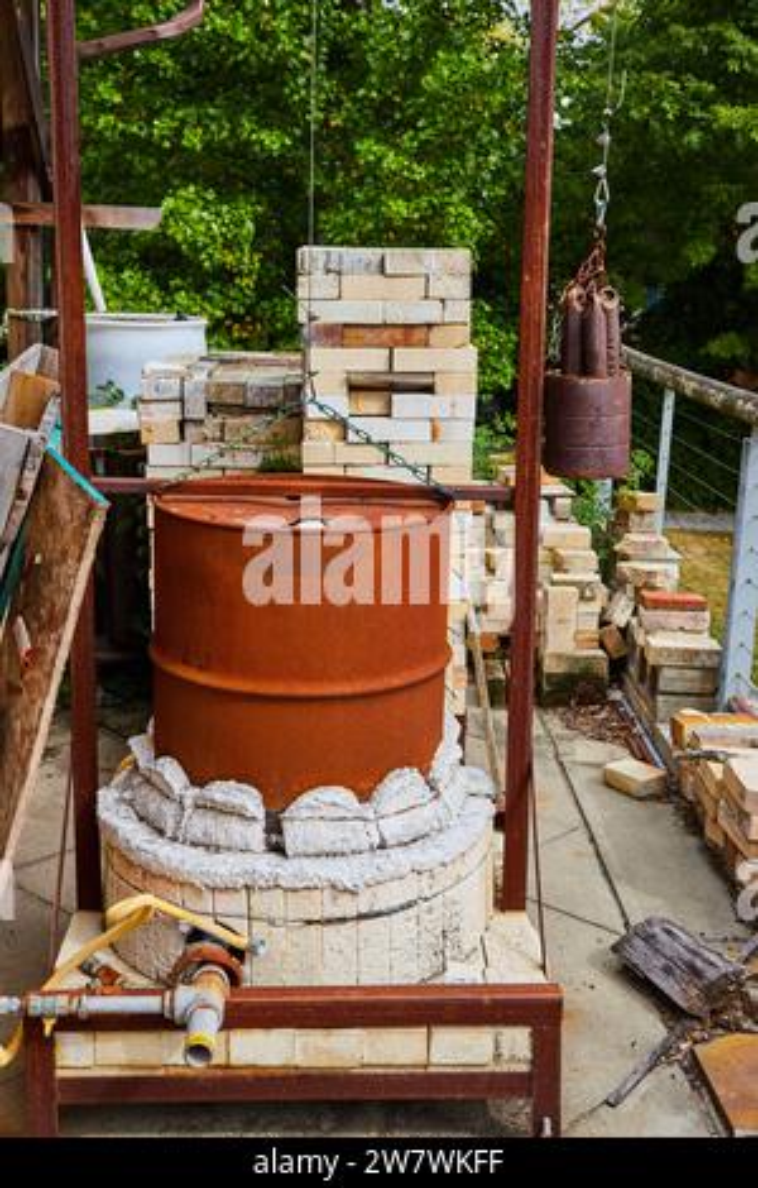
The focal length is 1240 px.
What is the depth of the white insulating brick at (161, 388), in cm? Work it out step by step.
Edges: (141, 388), (182, 389)
Physical size ≈ 17.0 cm
Size in pixels = √((182 - 141)² + (389 - 388)²) = 41 px
Depth = focal length × physical size / size in pixels = 1240 × 17.0 / 41 = 514.1 cm
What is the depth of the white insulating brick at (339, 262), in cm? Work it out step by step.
Edges: (296, 260), (382, 261)
Physical size ≈ 28.7 cm
Size in pixels = √((382 - 296)² + (261 - 260)²) = 86 px
Depth = focal length × physical size / size in pixels = 1240 × 28.7 / 86 = 413.8 cm
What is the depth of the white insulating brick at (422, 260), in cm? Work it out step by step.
Edges: (382, 262), (472, 262)
Physical size ≈ 30.1 cm
Size in pixels = 472 - 382 = 90 px
Depth = focal length × physical size / size in pixels = 1240 × 30.1 / 90 = 414.7 cm
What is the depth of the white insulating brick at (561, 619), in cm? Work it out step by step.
Edges: (562, 585), (559, 653)
Physical size ≈ 35.2 cm
Size in pixels = √((562 - 559)² + (653 - 585)²) = 68 px
Depth = focal length × physical size / size in pixels = 1240 × 35.2 / 68 = 641.9 cm
